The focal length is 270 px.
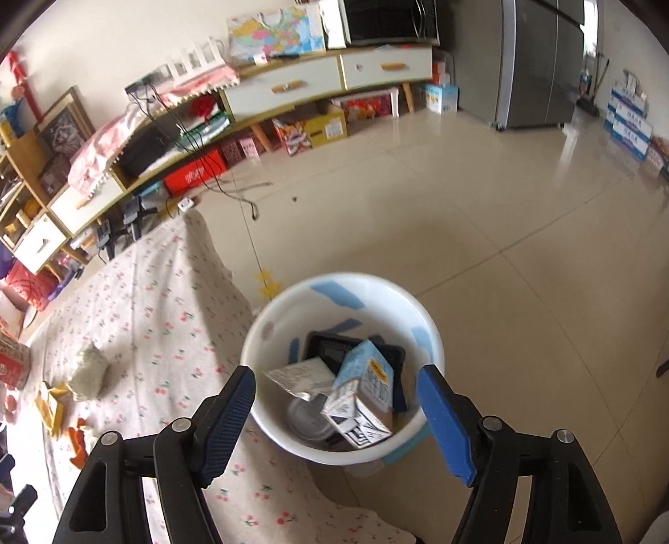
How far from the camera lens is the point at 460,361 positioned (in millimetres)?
500

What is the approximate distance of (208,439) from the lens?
2.45 inches

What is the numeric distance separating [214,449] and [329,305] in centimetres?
25.6

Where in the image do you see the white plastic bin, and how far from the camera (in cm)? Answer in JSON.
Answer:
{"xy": [264, 328], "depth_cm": 26.7}

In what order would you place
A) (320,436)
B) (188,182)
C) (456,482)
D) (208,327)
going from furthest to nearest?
1. (188,182)
2. (456,482)
3. (208,327)
4. (320,436)

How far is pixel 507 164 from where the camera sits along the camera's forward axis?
2.910ft

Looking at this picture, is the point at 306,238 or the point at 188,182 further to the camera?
the point at 188,182

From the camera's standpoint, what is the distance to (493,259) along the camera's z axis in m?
0.632

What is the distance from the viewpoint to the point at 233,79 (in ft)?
2.580

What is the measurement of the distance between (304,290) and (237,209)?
743mm

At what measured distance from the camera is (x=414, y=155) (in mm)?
963

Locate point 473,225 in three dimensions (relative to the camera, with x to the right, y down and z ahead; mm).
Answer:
(397, -142, 712)

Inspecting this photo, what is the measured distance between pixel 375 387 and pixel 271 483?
4.82 inches

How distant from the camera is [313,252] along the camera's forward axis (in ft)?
2.405

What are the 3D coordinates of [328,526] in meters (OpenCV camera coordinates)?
(-0.008, 0.284, 0.209)

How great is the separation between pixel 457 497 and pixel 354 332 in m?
0.383

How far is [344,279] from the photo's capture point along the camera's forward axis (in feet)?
0.950

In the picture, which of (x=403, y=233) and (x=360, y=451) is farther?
(x=403, y=233)
